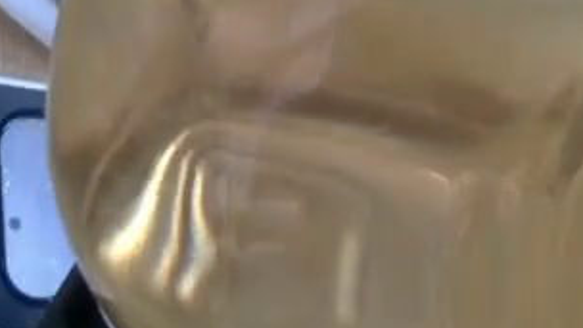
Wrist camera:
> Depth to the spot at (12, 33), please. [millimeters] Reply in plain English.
From the lens, the spot at (12, 33) is about 290 millimeters away.
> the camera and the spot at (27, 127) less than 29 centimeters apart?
yes
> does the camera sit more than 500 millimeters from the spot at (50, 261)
no
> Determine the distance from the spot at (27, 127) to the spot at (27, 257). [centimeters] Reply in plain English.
The Euclidean distance from the spot at (27, 127) to the spot at (27, 257) measures 4.5 centimeters.
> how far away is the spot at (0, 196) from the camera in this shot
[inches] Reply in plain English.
The range from the camera to the spot at (0, 196) is 8.1 inches.
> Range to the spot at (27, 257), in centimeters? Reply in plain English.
Measured from the camera, the spot at (27, 257) is 20.9 centimeters away.
